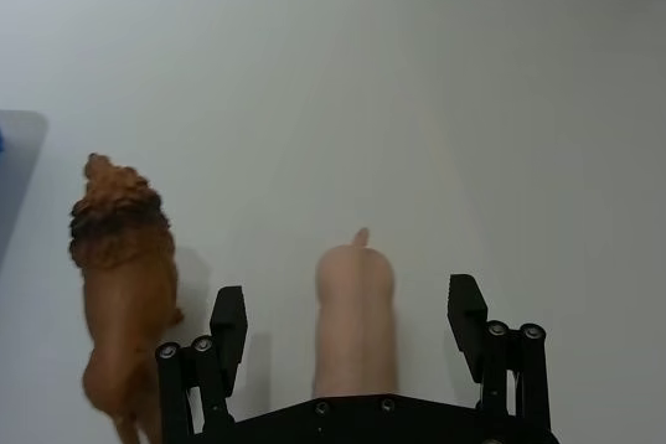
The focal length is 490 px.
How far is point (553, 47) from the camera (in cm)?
36.0
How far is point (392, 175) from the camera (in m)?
0.27
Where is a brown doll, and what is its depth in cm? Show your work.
Pixel: (120, 244)
Endpoints: (114, 165), (139, 428)
Size in the image = sqrt((139 - 114)^2 + (428 - 165)^2) = 264 px
True size: about 8.5 cm
Distance from the camera = focal length * true size / size in the image = 490 * 8.5 / 264 = 15.8 cm
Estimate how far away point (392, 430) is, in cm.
10.5
